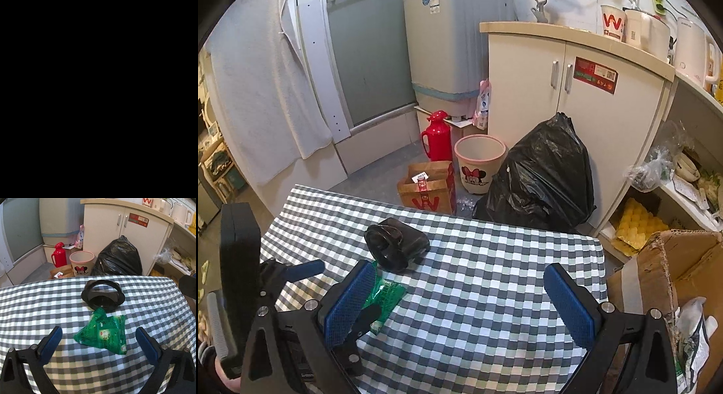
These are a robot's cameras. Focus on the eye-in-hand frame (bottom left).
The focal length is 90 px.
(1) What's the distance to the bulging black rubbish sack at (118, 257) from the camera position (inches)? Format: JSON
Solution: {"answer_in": 25}
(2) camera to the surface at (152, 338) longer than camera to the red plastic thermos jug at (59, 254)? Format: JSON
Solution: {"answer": false}
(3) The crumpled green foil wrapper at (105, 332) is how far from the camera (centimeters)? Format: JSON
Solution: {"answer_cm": 12}
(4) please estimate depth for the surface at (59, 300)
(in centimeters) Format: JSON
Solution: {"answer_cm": 17}
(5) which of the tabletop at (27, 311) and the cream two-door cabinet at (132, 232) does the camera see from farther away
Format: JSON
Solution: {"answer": "cream two-door cabinet"}
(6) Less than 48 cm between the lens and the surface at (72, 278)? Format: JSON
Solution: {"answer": true}
